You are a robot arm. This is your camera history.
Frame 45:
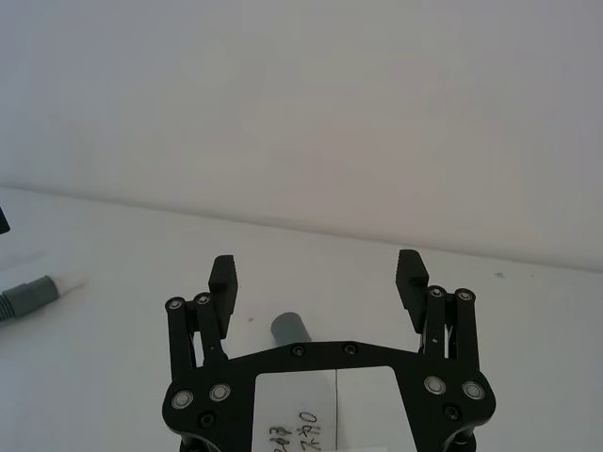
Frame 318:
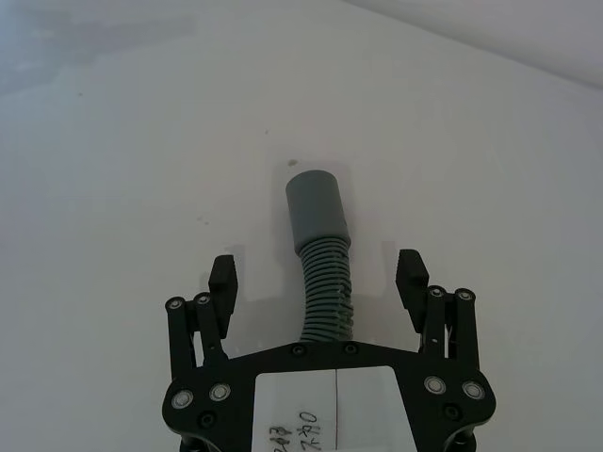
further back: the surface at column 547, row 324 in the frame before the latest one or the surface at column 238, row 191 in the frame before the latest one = surface at column 238, row 191 in the frame before the latest one
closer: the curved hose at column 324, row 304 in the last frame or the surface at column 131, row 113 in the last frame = curved hose at column 324, row 304 in the last frame
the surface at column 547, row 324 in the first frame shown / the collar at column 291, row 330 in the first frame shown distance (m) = 0.25
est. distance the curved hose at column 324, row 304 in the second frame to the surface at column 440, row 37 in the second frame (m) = 0.23
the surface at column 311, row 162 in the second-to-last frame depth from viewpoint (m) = 0.44
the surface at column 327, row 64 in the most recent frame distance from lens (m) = 0.26
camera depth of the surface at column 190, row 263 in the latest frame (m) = 0.19
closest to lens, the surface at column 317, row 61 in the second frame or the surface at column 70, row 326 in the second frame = surface at column 70, row 326 in the second frame
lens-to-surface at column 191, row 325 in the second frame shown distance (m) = 0.15
